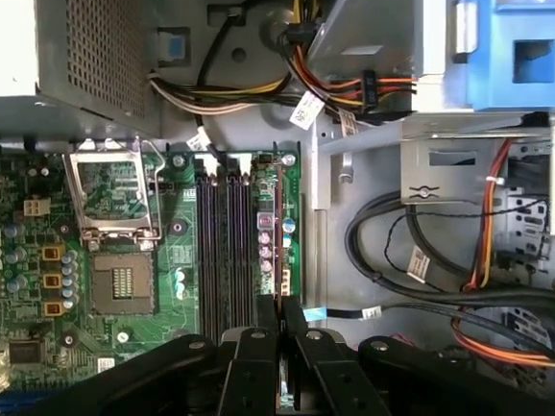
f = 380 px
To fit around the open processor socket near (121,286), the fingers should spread 3.9 cm.
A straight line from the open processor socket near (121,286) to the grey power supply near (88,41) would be 16.5 cm long.
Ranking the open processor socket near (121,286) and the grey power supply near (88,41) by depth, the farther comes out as the open processor socket.
